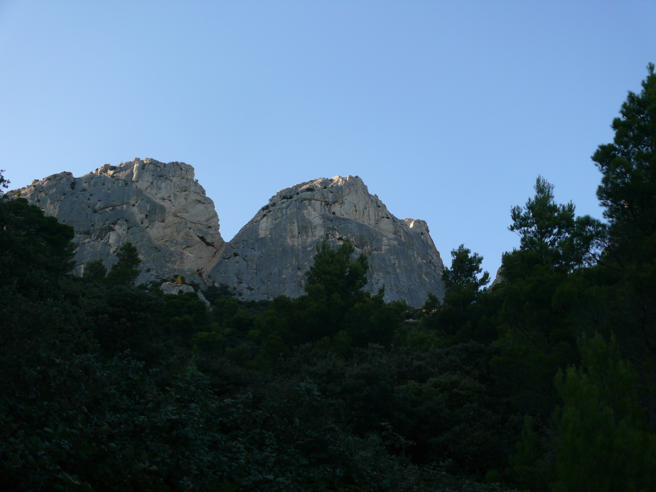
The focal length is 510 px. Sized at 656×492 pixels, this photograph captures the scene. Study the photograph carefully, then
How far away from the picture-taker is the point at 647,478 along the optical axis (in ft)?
24.8

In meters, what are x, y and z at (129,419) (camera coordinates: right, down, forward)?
(-2.37, 2.08, 6.04)

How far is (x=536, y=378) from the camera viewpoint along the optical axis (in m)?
14.1

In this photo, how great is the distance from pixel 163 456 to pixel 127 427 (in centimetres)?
63

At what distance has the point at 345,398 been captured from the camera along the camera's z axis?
49.9 feet

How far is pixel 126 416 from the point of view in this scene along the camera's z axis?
6.27 meters

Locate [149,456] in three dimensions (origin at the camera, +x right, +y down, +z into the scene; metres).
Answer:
(-1.88, 2.22, 5.33)

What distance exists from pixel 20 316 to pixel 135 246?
54484 millimetres

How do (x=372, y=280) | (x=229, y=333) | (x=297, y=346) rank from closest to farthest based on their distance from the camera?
(x=297, y=346) < (x=229, y=333) < (x=372, y=280)

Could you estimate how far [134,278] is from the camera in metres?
41.5

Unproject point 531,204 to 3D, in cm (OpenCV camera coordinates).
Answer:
(823, -167, 2042)

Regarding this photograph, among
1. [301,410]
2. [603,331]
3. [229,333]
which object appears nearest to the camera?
[301,410]

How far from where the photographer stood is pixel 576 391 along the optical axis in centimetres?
830

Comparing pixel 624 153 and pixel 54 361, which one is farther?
pixel 624 153

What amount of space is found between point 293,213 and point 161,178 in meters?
20.7

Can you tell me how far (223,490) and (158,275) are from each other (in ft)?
205

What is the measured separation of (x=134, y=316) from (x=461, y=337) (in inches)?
579

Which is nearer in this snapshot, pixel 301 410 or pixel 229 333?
pixel 301 410

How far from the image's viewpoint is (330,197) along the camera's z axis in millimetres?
78562

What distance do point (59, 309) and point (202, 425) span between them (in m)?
4.07

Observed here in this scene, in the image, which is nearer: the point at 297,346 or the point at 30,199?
the point at 297,346

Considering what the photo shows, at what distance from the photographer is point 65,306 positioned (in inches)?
484

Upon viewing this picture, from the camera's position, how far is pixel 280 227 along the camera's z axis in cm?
7419
